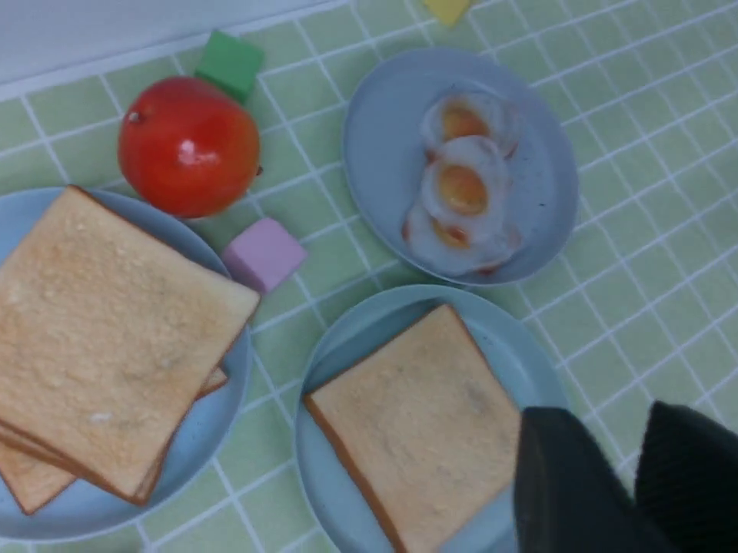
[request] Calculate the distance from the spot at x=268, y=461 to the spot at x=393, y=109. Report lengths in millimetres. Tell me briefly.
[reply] I get 263 mm.
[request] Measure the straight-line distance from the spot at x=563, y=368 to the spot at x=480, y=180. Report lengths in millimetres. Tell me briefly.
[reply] Close to 142 mm.
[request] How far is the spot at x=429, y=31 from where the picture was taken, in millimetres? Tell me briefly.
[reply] The depth is 544 mm.
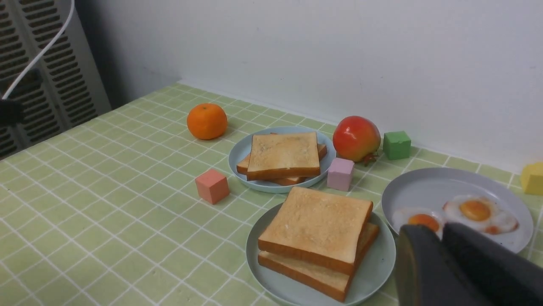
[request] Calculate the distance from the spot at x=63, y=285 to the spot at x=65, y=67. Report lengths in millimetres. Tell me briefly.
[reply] I get 711 mm.
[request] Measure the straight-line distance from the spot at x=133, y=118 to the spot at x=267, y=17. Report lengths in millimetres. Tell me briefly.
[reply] Close to 372 mm.
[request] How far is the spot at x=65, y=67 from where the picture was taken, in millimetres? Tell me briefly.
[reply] The depth is 1004 mm.
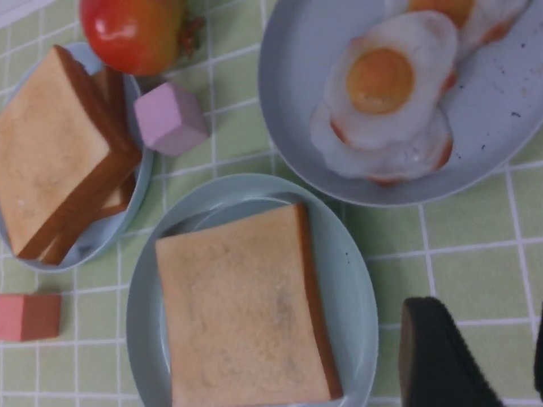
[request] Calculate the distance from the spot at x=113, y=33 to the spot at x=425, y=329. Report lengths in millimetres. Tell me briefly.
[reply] I get 318 mm.
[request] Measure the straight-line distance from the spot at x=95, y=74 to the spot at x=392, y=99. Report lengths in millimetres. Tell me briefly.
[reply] Close to 252 mm.
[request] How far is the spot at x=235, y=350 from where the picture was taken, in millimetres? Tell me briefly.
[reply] The depth is 321 mm.
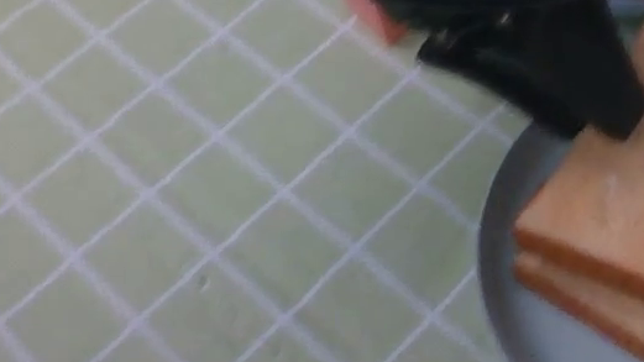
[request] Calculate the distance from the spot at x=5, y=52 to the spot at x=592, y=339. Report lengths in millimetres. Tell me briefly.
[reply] I get 335 mm.
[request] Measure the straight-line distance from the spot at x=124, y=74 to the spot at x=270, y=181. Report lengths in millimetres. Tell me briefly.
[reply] Close to 106 mm.
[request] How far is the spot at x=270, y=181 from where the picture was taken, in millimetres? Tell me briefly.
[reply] The depth is 516 mm.
